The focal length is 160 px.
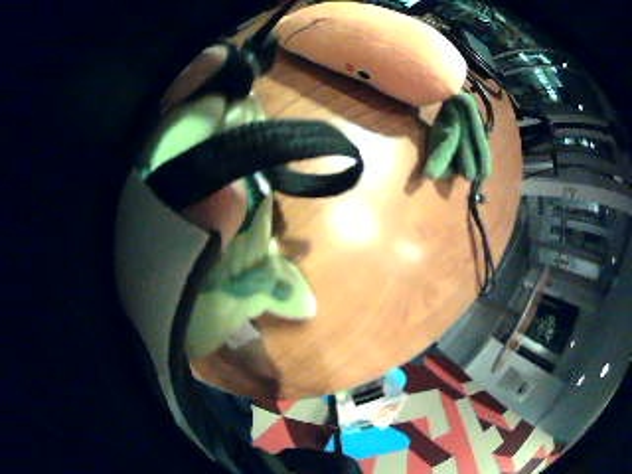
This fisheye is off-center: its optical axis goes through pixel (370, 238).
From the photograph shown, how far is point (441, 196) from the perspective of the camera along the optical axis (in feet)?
0.40

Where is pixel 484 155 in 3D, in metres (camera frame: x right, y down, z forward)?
(0.078, -0.058, 0.083)

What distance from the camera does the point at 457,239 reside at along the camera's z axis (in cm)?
13.5

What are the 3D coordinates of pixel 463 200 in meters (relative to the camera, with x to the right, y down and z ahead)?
(0.086, -0.036, 0.133)

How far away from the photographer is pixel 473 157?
0.09 metres

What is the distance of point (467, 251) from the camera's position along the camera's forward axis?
0.469ft

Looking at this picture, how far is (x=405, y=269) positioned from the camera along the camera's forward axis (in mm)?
118

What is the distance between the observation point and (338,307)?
104mm

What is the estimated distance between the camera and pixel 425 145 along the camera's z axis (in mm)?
111

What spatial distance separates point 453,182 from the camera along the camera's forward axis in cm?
12.5

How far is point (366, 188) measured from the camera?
102 millimetres
